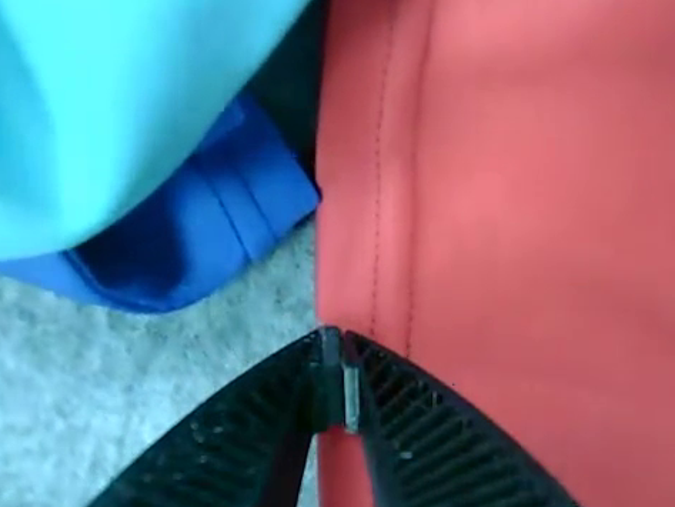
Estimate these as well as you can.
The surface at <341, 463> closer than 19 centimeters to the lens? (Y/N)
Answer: Y
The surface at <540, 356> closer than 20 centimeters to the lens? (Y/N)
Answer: Y
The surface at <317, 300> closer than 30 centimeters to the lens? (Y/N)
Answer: Y
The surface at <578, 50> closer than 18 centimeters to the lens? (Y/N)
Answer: Y
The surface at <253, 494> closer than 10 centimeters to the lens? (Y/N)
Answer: Y
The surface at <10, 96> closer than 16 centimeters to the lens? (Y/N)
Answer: Y
